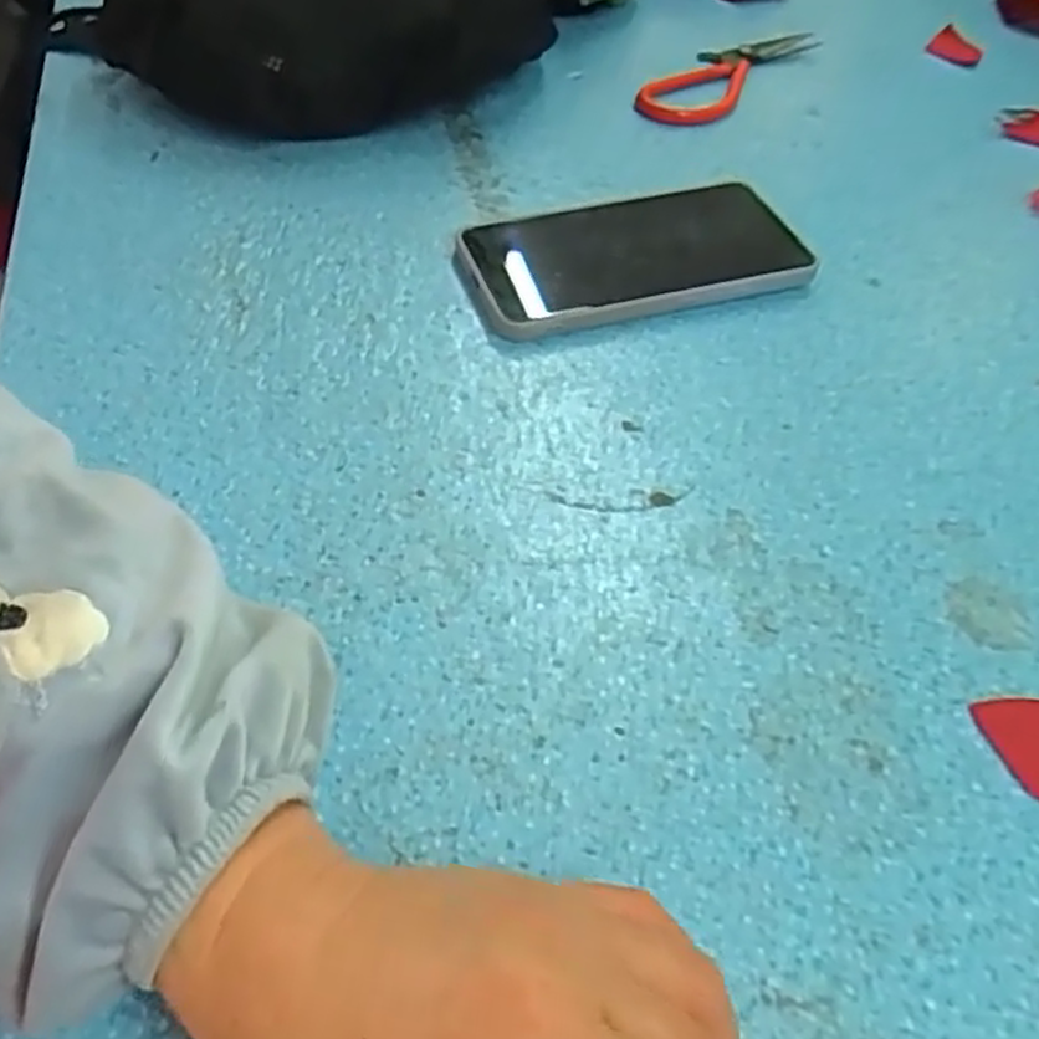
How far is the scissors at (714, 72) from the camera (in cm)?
61.2
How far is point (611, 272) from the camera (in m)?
0.464
